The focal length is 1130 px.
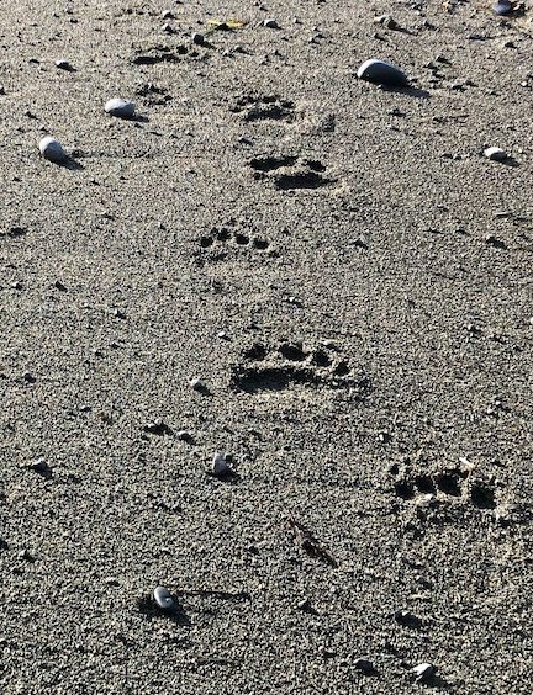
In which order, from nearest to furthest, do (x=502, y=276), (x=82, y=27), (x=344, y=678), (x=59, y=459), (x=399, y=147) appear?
(x=344, y=678), (x=59, y=459), (x=502, y=276), (x=399, y=147), (x=82, y=27)

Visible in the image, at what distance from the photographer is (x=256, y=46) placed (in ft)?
16.0

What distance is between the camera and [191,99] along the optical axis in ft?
14.5

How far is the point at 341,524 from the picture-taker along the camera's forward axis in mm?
2562

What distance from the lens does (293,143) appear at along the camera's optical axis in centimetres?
412

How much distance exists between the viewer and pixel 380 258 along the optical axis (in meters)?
3.51

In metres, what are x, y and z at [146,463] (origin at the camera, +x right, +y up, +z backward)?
(-0.28, -0.27, -2.68)

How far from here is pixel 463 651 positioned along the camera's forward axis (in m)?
2.30

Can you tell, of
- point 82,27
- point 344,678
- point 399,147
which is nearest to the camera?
point 344,678

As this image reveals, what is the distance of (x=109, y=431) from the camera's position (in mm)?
2759

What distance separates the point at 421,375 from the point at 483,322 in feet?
1.09

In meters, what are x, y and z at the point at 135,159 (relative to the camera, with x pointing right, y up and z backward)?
(-0.47, 0.67, -3.97)

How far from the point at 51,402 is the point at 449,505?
3.29 ft

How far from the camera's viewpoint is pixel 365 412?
2.89 m

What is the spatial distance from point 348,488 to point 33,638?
80 cm

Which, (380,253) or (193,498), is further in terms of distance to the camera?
(380,253)

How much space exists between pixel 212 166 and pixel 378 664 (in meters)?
2.14

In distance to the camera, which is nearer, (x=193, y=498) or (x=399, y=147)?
(x=193, y=498)

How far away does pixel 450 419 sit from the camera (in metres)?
2.88

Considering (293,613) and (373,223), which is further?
(373,223)

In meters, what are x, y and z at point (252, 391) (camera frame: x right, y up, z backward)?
(-0.04, -0.11, -2.94)

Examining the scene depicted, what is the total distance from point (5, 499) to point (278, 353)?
88 cm

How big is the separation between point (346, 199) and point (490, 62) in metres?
1.46
